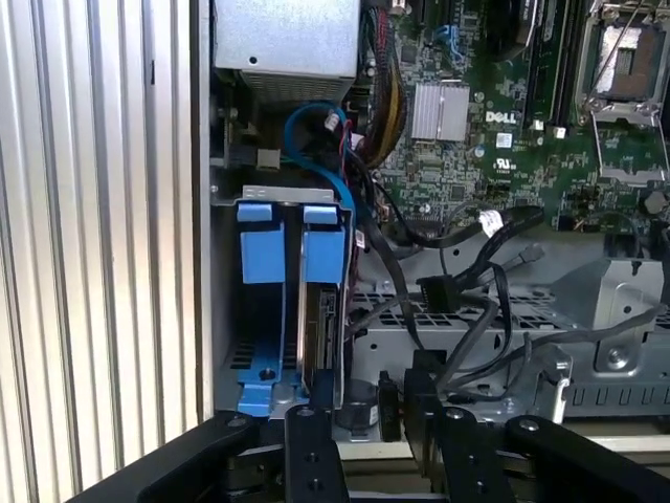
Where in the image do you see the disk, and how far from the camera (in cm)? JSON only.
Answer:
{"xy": [316, 326], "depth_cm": 22.2}

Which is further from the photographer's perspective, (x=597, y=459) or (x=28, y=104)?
(x=28, y=104)

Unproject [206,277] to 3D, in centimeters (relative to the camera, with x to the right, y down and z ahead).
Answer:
(-6.1, 1.0, 19.5)

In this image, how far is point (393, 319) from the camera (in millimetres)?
304

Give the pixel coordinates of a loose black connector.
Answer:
[434, 292]

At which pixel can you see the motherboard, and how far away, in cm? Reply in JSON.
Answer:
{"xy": [503, 126], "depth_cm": 34.0}

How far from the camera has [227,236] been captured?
223mm

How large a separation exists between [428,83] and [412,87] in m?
0.012

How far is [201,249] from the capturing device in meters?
0.192

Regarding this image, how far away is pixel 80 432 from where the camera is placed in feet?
1.262

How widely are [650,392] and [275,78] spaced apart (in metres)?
0.349

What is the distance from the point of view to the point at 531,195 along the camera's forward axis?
355 mm

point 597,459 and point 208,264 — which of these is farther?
point 208,264

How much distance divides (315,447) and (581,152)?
36.0cm

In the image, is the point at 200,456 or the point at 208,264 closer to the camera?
the point at 200,456

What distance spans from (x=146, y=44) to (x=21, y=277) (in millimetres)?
223

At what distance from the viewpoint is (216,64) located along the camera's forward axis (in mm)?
178

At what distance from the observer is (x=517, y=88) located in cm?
33.4

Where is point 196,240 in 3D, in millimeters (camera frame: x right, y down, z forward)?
(-65, -7, 191)

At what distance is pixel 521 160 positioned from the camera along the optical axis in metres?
0.348
